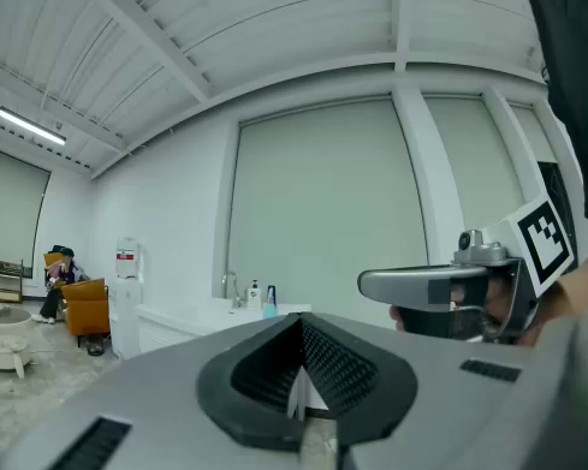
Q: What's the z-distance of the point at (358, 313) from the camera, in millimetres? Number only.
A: 1132
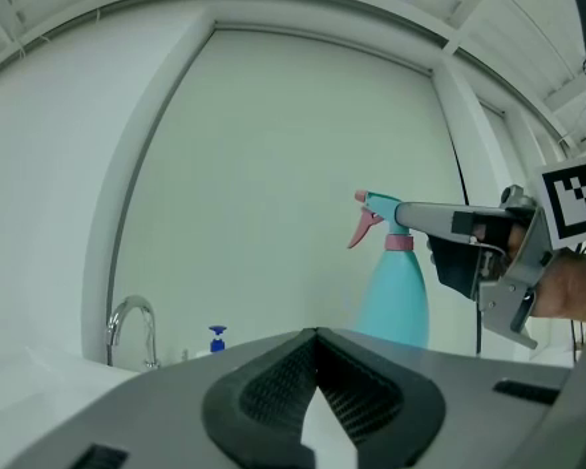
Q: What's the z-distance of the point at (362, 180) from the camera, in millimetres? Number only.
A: 738
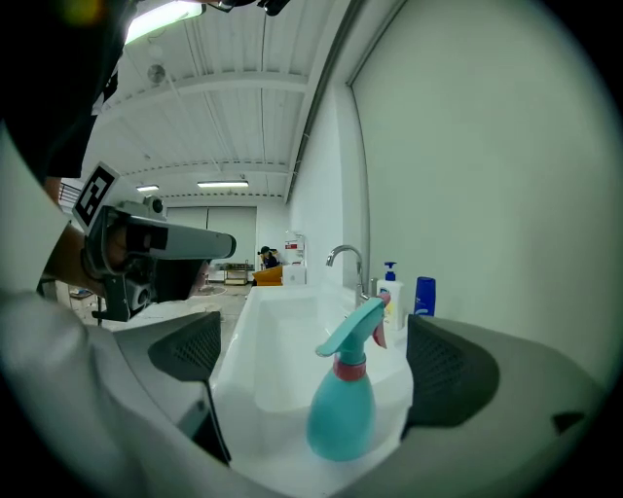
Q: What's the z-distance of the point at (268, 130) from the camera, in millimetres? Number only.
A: 1773
